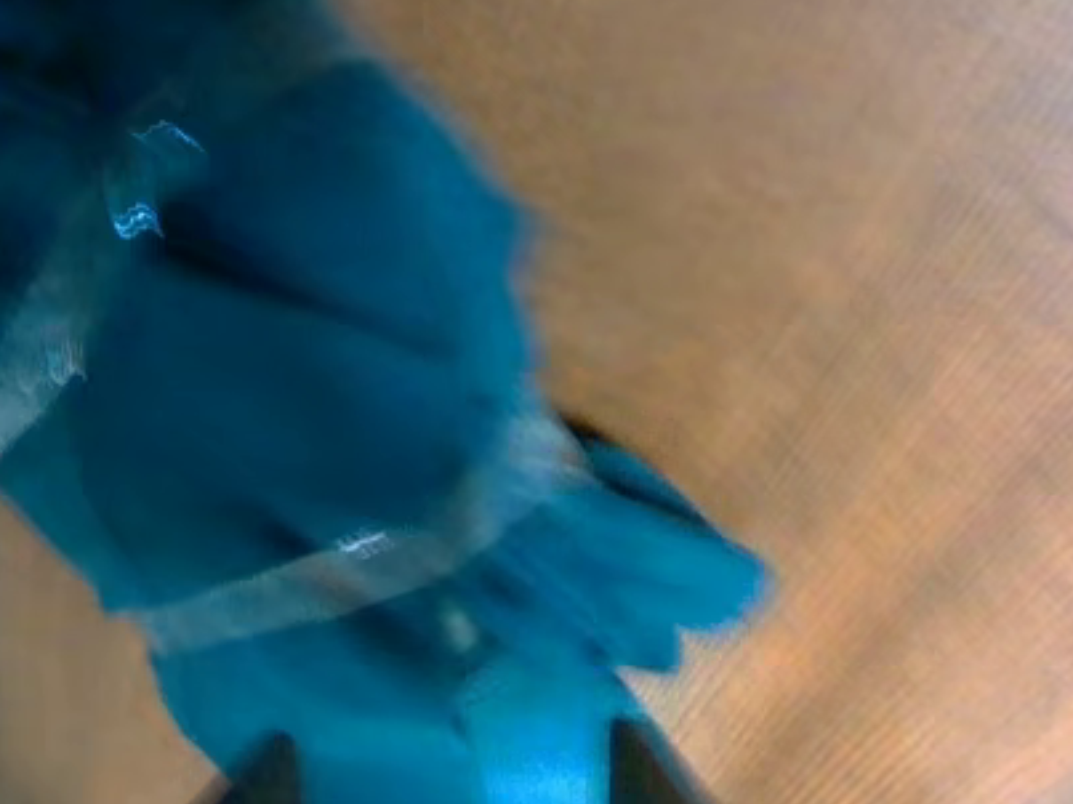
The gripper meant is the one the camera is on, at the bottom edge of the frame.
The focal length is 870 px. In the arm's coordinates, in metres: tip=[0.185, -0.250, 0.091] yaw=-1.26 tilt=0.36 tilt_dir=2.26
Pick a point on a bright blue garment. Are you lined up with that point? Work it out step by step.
Bright blue garment: at (272, 398)
Spot straight below the gripper: (544, 474)
Gap right in the picture ≈ -0.043 m
Gap up in the picture ≈ 0.015 m
Picture right, in the arm's axes = (cos(yaw), sin(yaw)) = (cos(-1.26), sin(-1.26)) = (0.306, -0.952)
Picture up, in the arm's axes = (-sin(yaw), cos(yaw)) = (0.952, 0.306)
Move = gap right × picture right + gap up × picture up = -0.043 × (0.306, -0.952) + 0.015 × (0.952, 0.306) = (0.001, 0.046) m
Target = tip + move = (0.185, -0.250) + (0.001, 0.046) = (0.186, -0.204) m
Distance to move = √(0.001² + 0.046²) = 0.046 m
Lined up (within 0.02 m)? 0.046 ≥ 0.02, so no
